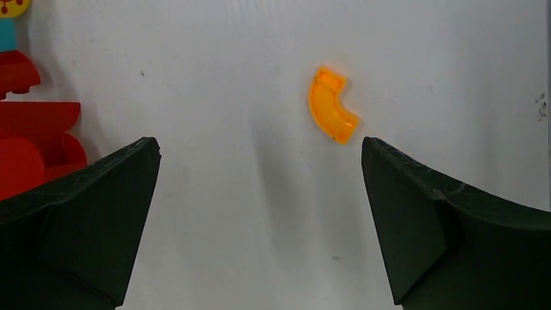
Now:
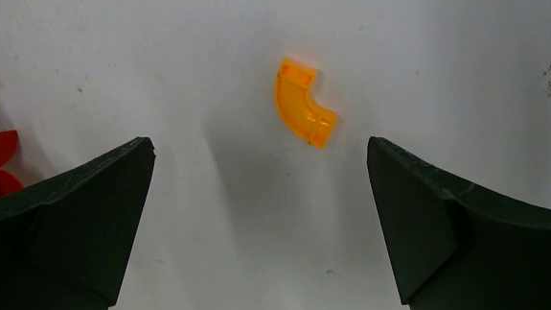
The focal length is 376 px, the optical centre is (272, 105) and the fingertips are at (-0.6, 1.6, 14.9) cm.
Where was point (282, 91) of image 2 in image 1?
[316, 93]
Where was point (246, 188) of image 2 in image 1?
[276, 175]
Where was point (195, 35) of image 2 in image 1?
[249, 39]
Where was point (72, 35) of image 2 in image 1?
[144, 27]
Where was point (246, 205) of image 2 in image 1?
[275, 191]
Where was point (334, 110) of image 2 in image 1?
[357, 113]
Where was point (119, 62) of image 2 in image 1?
[180, 54]
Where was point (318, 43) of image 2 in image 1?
[351, 56]
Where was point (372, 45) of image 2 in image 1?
[395, 62]
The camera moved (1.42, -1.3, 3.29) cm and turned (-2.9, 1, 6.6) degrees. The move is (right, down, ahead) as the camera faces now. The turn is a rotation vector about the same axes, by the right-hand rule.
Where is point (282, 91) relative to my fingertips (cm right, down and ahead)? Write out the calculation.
Same point in image 1: (316, 93)
Lens distortion: small
With the camera's turn undone = (316, 93) rotated by (2.9, -1, -6.6) degrees = (307, 69)
Parallax in x = 307 − 282 = 25 px
Pixels from centre = 307 − 272 = 35 px
Depth = (focal length × move right − pixels from centre × move ahead) ÷ parallax = (376 × 1.42 − 35 × 3.29) ÷ 25 = (533.92 − 115.15) ÷ 25 = 418.77 ÷ 25 = 16.8 cm
Right of the camera = (x − centre x) × depth ÷ focal length = (282 − 272) × 16.8 ÷ 376 = 0.4 cm
Down from the camera = (y − centre y) × depth ÷ focal length = (91 − 105) × 16.8 ÷ 376 = -0.6 cm
Offset = (right, down, depth) − fingertips = (0.4, -0.6, 16.8) − (-0.6, 1.6, 14.9) = (1.0, -2.2, 1.9) cm
Between the fingers? no
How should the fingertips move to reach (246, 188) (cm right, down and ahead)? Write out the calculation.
Same point in image 1: (276, 175)
Lens distortion: small
With the camera's turn undone = (276, 175) rotated by (2.9, -1, -6.6) degrees = (276, 155)
Parallax in y = 155 − 188 = -33 px
Pixels from centre = 155 − 105 = 50 px
Depth = (focal length × move down − pixels from centre × move ahead) ÷ parallax = (376 × (-1.3) − 50 × 3.29) ÷ (-33) = (-488.8 − 164.5) ÷ (-33) = -653.3 ÷ (-33) = 19.8 cm
Right of the camera = (x − centre x) × depth ÷ focal length = (246 − 272) × 19.8 ÷ 376 = -1.4 cm
Down from the camera = (y − centre y) × depth ÷ focal length = (188 − 105) × 19.8 ÷ 376 = 4.4 cm
Offset = (right, down, depth) − fingertips = (-1.4, 4.4, 19.8) − (-0.6, 1.6, 14.9) = (-0.8, 2.8, 4.9) cm
Between the fingers? no
